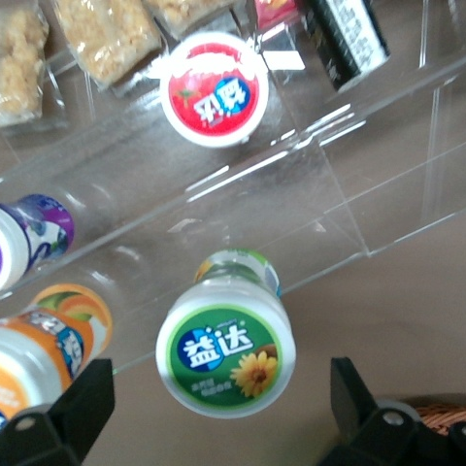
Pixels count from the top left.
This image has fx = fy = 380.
Sideways and up-down adjustment to point the claw at the gum at pixel (x=226, y=350)?

Just 0.0 in to the right and 0.4 in up.

How far from the camera would you say the gum at pixel (x=226, y=350) is?

Estimated at 5.7 in.

